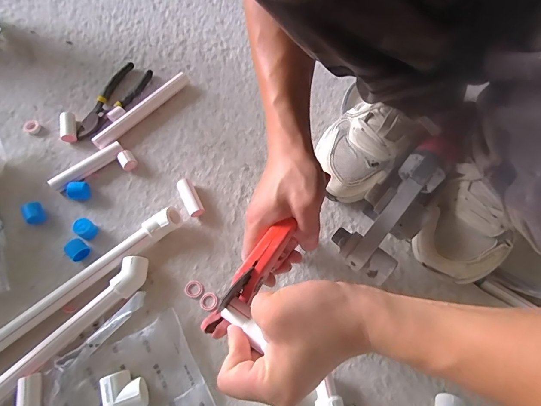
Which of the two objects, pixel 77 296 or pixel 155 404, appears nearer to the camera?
pixel 155 404

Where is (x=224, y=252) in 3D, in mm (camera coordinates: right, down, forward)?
(-59, 64, 447)

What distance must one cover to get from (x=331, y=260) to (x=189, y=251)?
18.5 centimetres

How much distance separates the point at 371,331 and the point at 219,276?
0.237 meters

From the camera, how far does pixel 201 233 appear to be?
45.8 cm

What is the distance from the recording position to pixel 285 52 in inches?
13.82

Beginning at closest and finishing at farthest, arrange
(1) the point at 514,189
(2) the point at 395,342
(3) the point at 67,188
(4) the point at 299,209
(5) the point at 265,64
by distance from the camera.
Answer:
(1) the point at 514,189, (2) the point at 395,342, (4) the point at 299,209, (5) the point at 265,64, (3) the point at 67,188

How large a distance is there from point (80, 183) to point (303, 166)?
0.309m

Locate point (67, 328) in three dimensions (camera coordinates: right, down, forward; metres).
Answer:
(-0.222, 0.137, 0.374)

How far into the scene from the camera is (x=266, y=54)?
357 mm

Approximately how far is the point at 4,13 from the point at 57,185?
16.21 inches

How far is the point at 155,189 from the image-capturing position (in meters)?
0.481

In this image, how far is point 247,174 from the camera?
50.0cm

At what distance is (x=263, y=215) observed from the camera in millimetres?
336

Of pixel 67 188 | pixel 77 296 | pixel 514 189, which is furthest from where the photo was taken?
pixel 67 188

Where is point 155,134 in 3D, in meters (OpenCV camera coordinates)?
(-0.176, -0.104, 0.524)

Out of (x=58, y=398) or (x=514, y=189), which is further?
(x=58, y=398)

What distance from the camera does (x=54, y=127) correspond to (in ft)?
1.684

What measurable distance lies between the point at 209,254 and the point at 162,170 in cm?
14.6

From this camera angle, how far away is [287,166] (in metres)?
0.344

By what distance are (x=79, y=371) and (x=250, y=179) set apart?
0.306 m

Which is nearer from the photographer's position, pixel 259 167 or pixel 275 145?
pixel 275 145

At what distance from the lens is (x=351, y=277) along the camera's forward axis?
1.446ft
